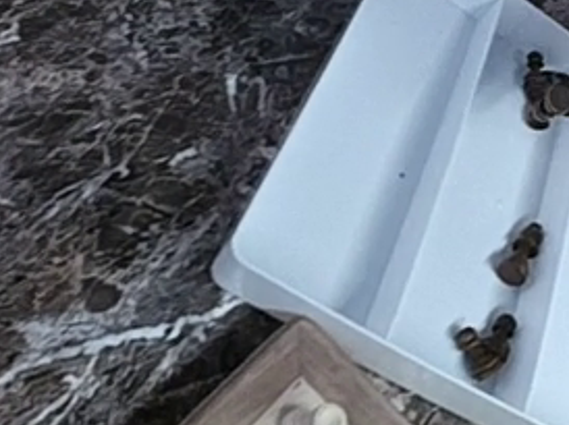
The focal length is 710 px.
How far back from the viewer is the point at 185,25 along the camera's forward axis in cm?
37.2

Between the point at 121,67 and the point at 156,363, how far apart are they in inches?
5.80

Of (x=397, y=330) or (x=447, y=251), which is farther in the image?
(x=447, y=251)

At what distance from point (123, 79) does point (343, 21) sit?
144 mm

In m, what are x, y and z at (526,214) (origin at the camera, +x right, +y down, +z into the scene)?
(0.143, 0.002, 0.406)

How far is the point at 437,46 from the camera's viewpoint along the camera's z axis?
1.424ft

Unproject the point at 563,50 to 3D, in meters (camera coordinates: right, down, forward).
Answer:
(0.188, -0.108, 0.448)

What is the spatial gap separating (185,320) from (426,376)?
109mm

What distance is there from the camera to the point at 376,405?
301 millimetres

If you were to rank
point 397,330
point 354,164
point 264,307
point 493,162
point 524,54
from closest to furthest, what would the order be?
point 264,307 → point 397,330 → point 354,164 → point 493,162 → point 524,54

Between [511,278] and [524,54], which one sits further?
[524,54]

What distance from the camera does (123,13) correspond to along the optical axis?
36.0 centimetres

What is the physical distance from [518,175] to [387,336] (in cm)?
16.0

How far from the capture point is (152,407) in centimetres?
29.1

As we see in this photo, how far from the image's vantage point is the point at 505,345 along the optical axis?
350mm

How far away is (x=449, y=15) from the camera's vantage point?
17.74 inches

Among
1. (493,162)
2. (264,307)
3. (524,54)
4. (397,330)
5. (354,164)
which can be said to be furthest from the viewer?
(524,54)

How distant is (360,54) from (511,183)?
11.9cm

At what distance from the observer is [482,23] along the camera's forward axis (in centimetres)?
44.5

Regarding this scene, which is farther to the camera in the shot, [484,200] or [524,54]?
[524,54]

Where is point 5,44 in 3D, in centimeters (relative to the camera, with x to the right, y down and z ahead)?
(-13.9, -8.0, 32.7)

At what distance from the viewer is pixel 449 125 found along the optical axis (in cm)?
39.4
